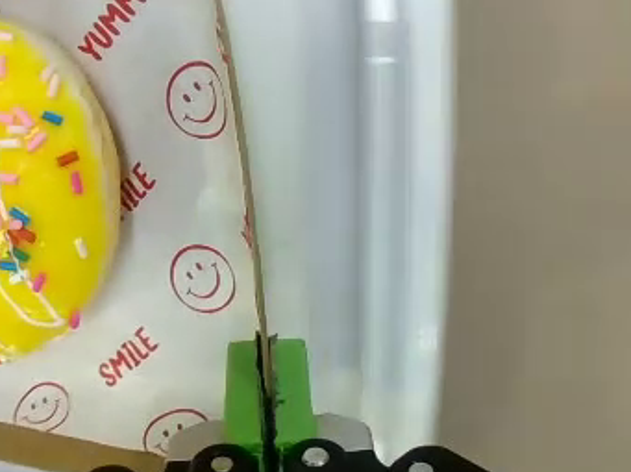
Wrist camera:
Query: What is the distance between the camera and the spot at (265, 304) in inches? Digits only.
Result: 7.4
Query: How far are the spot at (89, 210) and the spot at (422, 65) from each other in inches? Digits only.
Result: 3.4
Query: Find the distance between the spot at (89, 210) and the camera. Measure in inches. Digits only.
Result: 6.2
